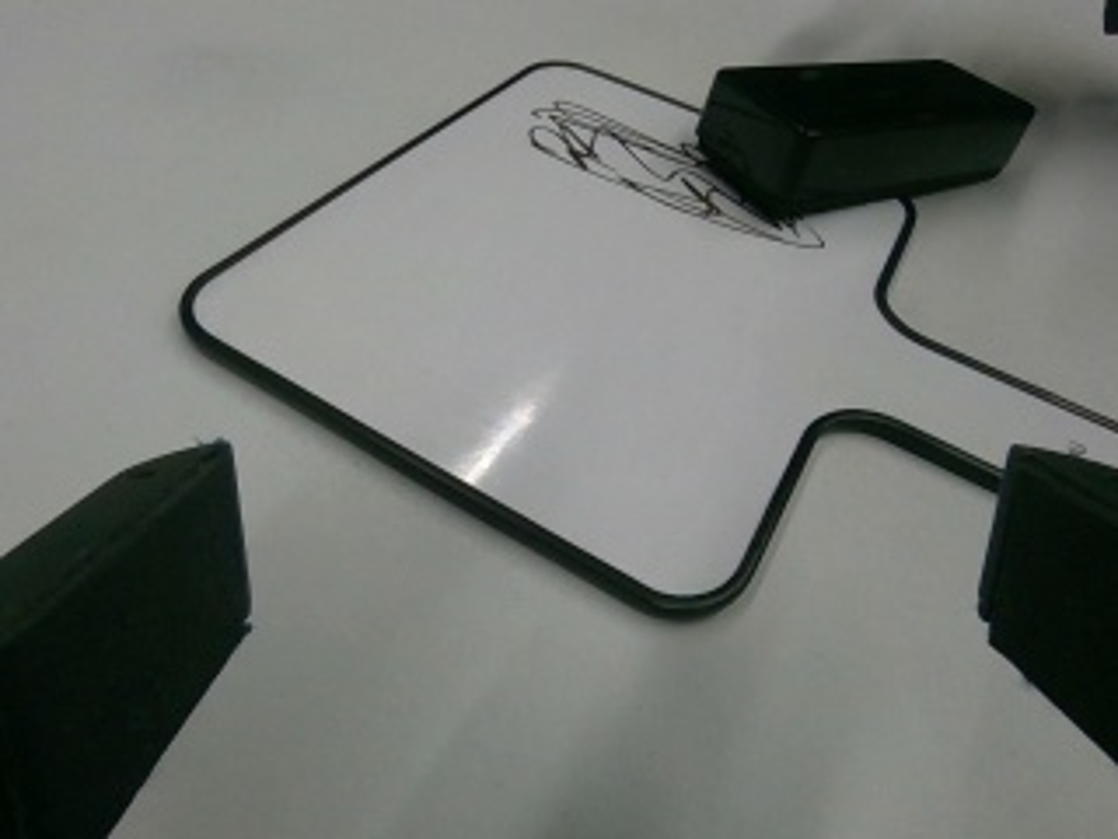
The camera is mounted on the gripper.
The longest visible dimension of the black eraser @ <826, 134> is 0.12 m.
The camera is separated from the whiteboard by 0.22 m.
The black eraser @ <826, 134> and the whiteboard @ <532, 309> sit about 0.11 m from each other.
